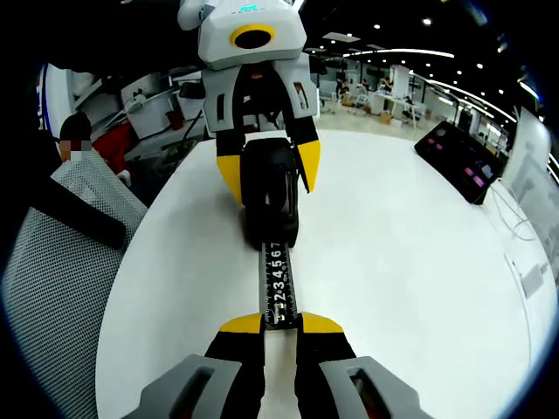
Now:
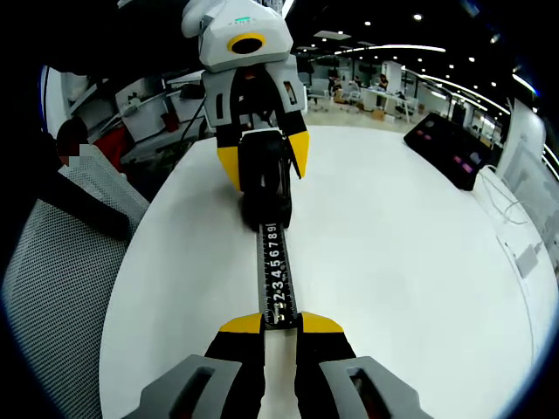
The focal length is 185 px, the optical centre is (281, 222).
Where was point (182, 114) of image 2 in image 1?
[187, 112]
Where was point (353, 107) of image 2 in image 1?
[360, 110]
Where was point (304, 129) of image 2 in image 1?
[315, 138]
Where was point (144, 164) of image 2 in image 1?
[148, 161]
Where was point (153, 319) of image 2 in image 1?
[149, 334]
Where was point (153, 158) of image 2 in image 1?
[157, 155]
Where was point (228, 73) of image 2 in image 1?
[231, 71]
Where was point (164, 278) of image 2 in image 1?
[161, 292]
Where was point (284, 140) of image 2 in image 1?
[292, 149]
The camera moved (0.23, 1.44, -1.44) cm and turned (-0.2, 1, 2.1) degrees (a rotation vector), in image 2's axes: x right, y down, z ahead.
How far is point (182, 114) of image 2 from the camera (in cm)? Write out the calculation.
In image 1: (187, 112)
Lens distortion: too large to triangulate
Estimated depth ~ 92.3 cm
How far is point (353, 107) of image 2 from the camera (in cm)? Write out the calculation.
In image 1: (360, 110)
Lens distortion: too large to triangulate
Estimated depth ~ 346.9 cm
